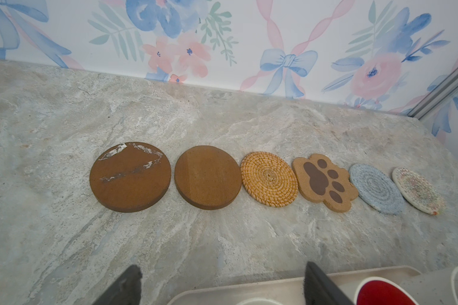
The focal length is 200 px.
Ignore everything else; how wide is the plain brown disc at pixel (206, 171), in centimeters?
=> Approximately 11 cm
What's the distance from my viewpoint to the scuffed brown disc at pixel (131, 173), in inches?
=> Approximately 11 in
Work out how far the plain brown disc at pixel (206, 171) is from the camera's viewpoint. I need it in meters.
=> Approximately 0.32 m
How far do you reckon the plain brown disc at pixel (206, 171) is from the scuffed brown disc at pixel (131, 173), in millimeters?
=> Approximately 112 mm
